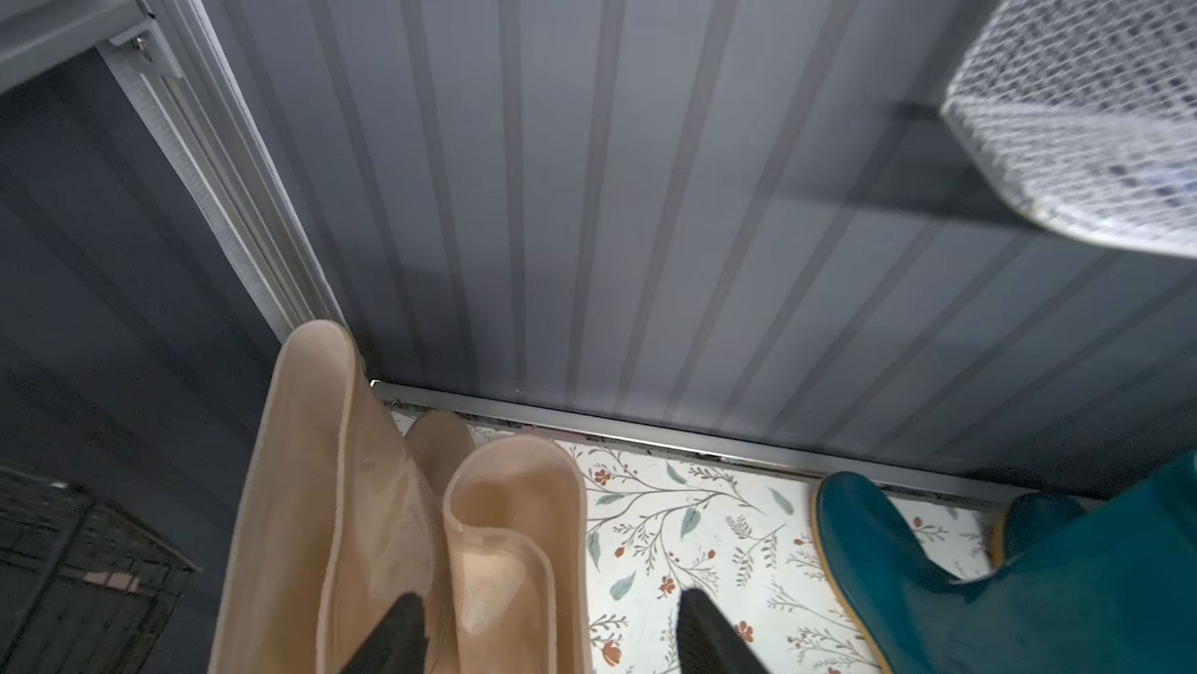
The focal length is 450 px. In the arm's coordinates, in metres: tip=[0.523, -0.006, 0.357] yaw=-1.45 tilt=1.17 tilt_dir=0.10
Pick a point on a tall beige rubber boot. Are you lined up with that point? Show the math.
Tall beige rubber boot: pixel (338, 536)
Where the gripper would land if lowered straight down: (540, 665)
Offset right in the image ≈ -0.075 m
Offset up in the image ≈ 0.037 m
Image right, in the arm's axes = (cos(yaw), sin(yaw)) = (cos(-1.45), sin(-1.45)) = (0.121, -0.993)
Image up, in the arm's axes = (-sin(yaw), cos(yaw)) = (0.993, 0.121)
Move = offset right · image right + offset up · image up = -0.075 · (0.121, -0.993) + 0.037 · (0.993, 0.121) = (0.028, 0.079) m
Goal = tip + move = (0.523, -0.006) + (0.028, 0.079) = (0.551, 0.073) m
Distance to move = √(0.028² + 0.079²) = 0.084 m
Lined up (within 0.02 m)? 0.084 ≥ 0.02, so no
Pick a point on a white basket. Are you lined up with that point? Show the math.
White basket: pixel (1068, 110)
Where the gripper would land if lowered straight down: (540, 665)
Offset right in the image ≈ 0.231 m
Offset up in the image ≈ 0.182 m
Image right, in the arm's axes = (cos(yaw), sin(yaw)) = (cos(-1.45), sin(-1.45)) = (0.121, -0.993)
Image up, in the arm's axes = (-sin(yaw), cos(yaw)) = (0.993, 0.121)
Move = offset right · image right + offset up · image up = 0.231 · (0.121, -0.993) + 0.182 · (0.993, 0.121) = (0.209, -0.207) m
Goal = tip + move = (0.523, -0.006) + (0.209, -0.207) = (0.732, -0.213) m
Distance to move = √(0.209² + (-0.207)²) = 0.294 m
Lined up (within 0.02 m)? 0.294 ≥ 0.02, so no
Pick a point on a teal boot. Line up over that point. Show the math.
Teal boot: pixel (1041, 660)
Where the gripper would land if lowered straight down: (540, 665)
Offset right in the image ≈ 0.289 m
Offset up in the image ≈ 0.016 m
Image right, in the arm's axes = (cos(yaw), sin(yaw)) = (cos(-1.45), sin(-1.45)) = (0.121, -0.993)
Image up, in the arm's axes = (-sin(yaw), cos(yaw)) = (0.993, 0.121)
Move = offset right · image right + offset up · image up = 0.289 · (0.121, -0.993) + 0.016 · (0.993, 0.121) = (0.051, -0.285) m
Goal = tip + move = (0.523, -0.006) + (0.051, -0.285) = (0.574, -0.291) m
Distance to move = √(0.051² + (-0.285)²) = 0.290 m
Lined up to begin with (within 0.02 m)? 0.290 ≥ 0.02, so no
